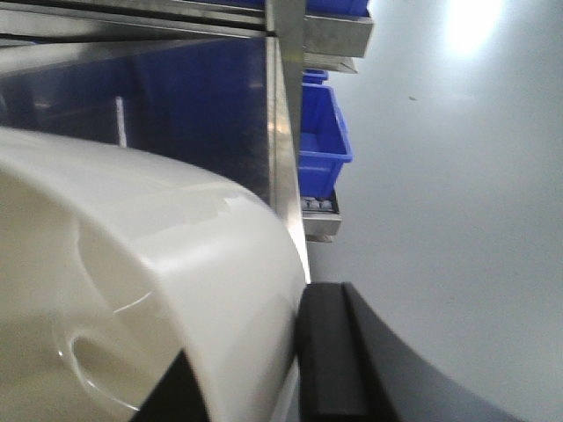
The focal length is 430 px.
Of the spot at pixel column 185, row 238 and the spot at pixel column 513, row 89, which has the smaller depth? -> spot at pixel column 185, row 238
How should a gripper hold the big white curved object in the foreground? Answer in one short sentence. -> Pinch its wall firmly but gently and keep it steady while moving.
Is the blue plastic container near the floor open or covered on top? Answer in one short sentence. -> It is open on top.
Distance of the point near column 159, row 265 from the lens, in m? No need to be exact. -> 0.07
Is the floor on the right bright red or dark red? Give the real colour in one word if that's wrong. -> Grey
